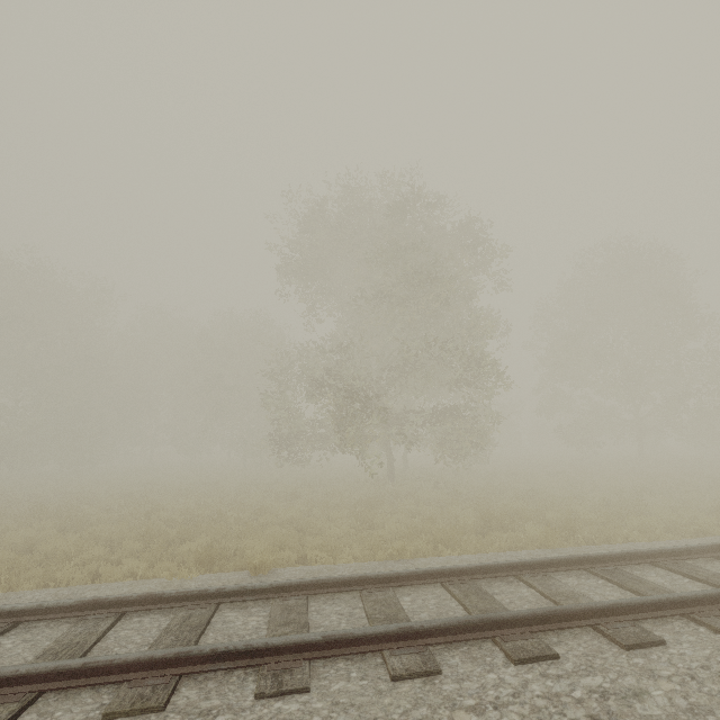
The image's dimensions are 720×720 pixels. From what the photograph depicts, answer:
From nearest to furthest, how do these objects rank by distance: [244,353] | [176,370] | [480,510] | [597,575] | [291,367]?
[597,575]
[480,510]
[291,367]
[244,353]
[176,370]

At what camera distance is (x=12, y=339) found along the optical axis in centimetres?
2772

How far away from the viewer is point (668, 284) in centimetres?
2417

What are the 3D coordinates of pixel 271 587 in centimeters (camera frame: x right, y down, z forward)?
(-125, 324, 511)

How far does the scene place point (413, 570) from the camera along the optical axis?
5.40 m

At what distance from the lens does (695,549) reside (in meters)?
6.10

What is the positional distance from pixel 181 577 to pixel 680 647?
7167mm

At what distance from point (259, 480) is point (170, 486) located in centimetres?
494

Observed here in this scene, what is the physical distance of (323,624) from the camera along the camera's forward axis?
4.38 m

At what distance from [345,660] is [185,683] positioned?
1.53 meters

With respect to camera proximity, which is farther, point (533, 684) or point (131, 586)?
point (131, 586)

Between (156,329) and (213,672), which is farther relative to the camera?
(156,329)

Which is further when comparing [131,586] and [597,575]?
[131,586]

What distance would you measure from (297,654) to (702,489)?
17.7 metres

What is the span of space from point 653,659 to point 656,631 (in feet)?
2.06

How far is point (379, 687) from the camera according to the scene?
325 centimetres

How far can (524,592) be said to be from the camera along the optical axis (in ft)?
16.7

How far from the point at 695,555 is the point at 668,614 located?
2824mm

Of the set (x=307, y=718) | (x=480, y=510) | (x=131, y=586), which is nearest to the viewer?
(x=307, y=718)

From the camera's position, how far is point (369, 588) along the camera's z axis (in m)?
5.22

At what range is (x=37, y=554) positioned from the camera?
907 cm
